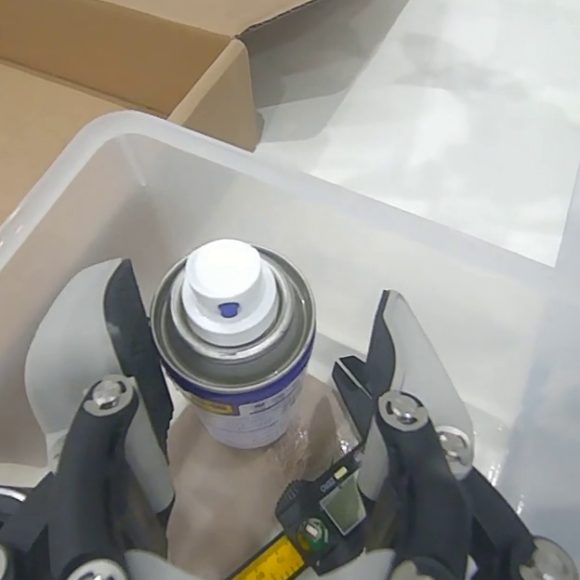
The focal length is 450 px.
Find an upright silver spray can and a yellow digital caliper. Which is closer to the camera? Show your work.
Upright silver spray can: pixel (240, 392), depth ≈ 11.0 cm
Yellow digital caliper: pixel (322, 513), depth ≈ 16.7 cm
Compare the depths: 11.0 < 16.7
Closer: upright silver spray can
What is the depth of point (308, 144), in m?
0.264
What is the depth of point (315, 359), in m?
0.207
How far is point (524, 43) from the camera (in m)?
0.285
